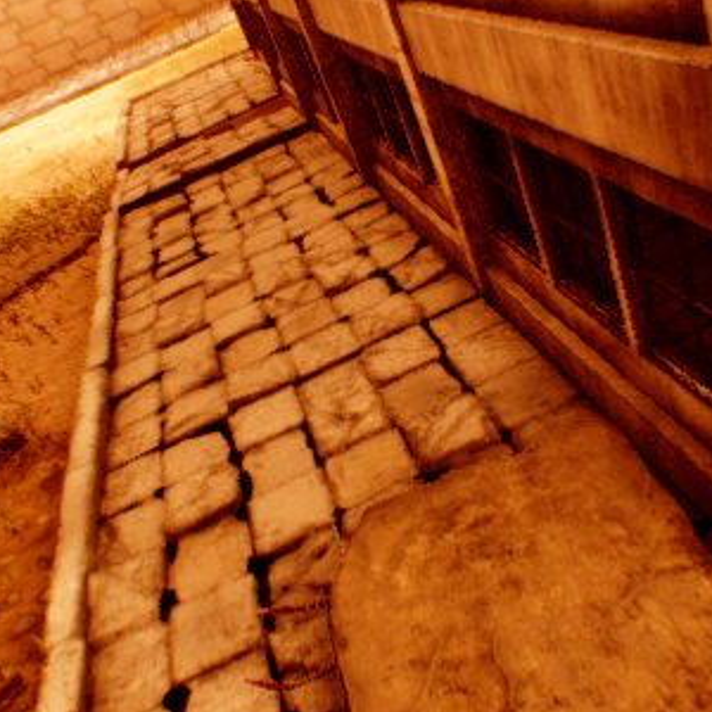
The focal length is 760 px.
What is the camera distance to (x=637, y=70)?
3.75 meters

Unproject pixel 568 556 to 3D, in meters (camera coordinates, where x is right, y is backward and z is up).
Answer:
(1.41, -5.18, -1.31)

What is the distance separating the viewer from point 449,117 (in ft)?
25.1

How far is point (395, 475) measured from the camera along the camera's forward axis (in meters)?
7.07

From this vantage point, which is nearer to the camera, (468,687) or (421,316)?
(468,687)

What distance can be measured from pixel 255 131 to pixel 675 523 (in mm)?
16145

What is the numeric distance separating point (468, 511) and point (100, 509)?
447 centimetres

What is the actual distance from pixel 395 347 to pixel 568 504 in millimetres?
3640

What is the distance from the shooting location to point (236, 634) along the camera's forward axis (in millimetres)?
6231

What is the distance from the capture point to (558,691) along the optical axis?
446cm

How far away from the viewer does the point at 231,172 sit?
1686cm

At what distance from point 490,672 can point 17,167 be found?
28576 millimetres

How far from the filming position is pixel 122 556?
7.62 m

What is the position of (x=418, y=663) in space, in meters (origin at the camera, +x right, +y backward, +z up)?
(0.39, -4.90, -1.90)

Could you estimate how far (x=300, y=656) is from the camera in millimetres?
5852

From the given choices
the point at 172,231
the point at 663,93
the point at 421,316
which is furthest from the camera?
the point at 172,231

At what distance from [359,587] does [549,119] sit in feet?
11.5

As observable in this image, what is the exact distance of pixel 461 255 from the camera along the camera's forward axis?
31.2ft

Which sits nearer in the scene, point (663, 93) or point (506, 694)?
point (663, 93)

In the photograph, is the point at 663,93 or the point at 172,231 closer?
the point at 663,93

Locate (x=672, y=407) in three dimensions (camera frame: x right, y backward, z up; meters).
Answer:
(2.39, -5.78, -0.36)

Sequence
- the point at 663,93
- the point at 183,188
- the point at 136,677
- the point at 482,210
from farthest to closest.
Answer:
the point at 183,188 → the point at 482,210 → the point at 136,677 → the point at 663,93

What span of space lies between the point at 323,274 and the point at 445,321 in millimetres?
2564
